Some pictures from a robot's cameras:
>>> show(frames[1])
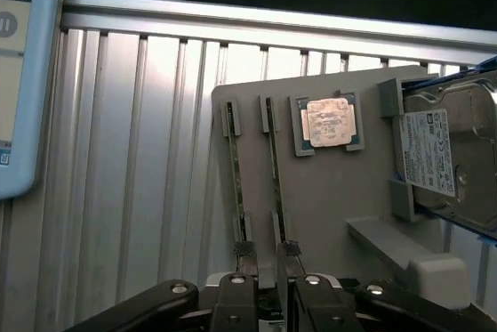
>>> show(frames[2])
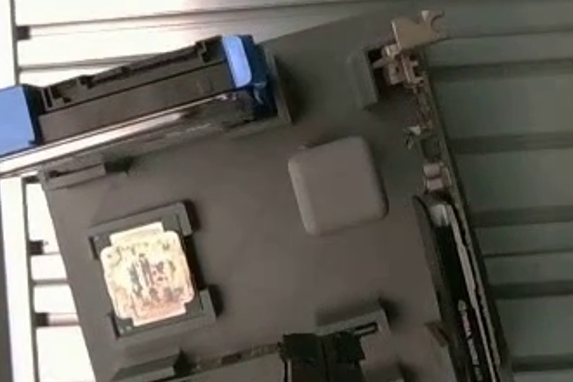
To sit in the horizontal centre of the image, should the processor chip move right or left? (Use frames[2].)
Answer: Right
